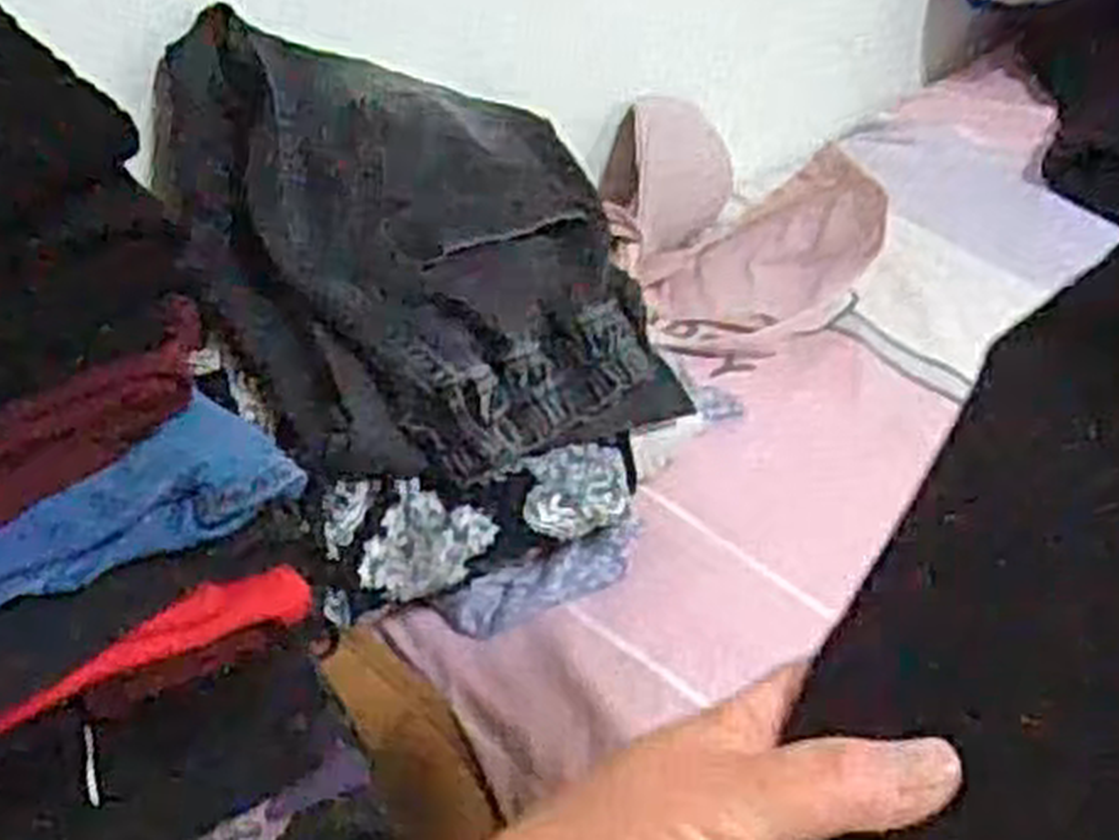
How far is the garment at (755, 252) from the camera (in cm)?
98.0
